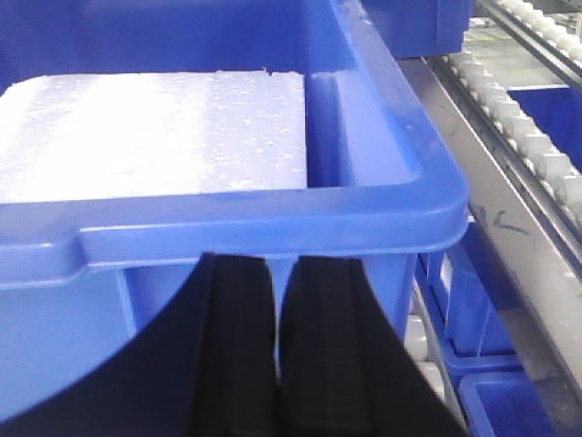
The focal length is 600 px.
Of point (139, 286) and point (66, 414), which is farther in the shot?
point (139, 286)

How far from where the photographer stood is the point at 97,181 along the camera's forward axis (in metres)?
0.36

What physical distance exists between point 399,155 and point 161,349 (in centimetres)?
13.4

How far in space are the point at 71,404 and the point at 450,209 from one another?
0.418 feet

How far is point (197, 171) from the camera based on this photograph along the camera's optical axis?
0.37 meters

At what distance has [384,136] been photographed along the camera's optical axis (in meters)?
0.22

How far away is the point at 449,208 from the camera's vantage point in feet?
0.57

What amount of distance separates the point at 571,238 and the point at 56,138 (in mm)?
375

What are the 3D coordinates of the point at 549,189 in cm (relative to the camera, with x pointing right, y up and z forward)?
(20.7, 2.4, 49.6)

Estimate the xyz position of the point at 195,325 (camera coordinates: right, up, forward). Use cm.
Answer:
(-1.4, -1.6, 9.3)

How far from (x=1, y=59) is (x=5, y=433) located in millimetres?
599

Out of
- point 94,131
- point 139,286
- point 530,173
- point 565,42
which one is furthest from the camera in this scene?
point 565,42

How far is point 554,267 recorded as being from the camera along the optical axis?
1.196 feet

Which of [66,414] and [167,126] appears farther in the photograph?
[167,126]

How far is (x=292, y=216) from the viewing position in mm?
168

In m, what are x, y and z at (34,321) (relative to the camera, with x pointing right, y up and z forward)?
(-0.084, -0.034, 0.198)

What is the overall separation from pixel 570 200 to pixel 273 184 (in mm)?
257

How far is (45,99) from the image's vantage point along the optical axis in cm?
44.9

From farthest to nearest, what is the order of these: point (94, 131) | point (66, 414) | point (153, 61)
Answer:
point (153, 61), point (94, 131), point (66, 414)

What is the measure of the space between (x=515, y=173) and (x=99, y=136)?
1.162ft

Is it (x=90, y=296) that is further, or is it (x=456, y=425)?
(x=90, y=296)

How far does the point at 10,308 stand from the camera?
193 millimetres

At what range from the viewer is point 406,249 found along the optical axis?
176mm
